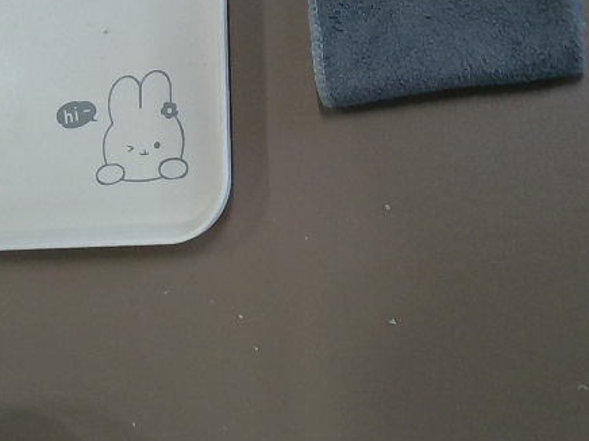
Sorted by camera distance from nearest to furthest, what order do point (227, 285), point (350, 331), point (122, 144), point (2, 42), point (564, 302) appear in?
point (564, 302), point (350, 331), point (227, 285), point (122, 144), point (2, 42)

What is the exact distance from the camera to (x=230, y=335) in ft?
1.094

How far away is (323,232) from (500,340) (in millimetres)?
97

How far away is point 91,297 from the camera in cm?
36.4

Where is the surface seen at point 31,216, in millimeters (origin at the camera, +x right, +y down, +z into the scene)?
(-160, -3, 378)

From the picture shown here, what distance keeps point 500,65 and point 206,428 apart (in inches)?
9.26

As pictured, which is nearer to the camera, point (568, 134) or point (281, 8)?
point (568, 134)

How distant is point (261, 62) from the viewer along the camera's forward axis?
1.093 ft

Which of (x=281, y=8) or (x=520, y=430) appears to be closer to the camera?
(x=520, y=430)

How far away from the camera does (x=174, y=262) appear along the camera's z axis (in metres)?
0.346

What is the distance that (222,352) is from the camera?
334 millimetres

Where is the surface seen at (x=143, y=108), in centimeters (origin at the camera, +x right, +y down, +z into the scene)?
(-8.6, -6.4, 35.4)

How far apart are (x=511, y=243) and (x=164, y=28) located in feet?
0.724

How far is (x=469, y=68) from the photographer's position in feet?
0.934

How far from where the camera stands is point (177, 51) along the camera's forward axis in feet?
1.143

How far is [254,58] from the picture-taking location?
0.334 meters

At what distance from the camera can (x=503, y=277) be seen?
0.289 meters

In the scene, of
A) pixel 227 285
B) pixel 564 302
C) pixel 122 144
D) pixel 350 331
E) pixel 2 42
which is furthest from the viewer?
pixel 2 42

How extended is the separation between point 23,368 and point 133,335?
0.262ft

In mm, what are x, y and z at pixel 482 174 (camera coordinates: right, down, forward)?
(88, -22, 294)

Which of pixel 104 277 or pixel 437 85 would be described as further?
pixel 104 277

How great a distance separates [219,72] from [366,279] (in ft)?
0.450

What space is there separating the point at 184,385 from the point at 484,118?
20.8cm
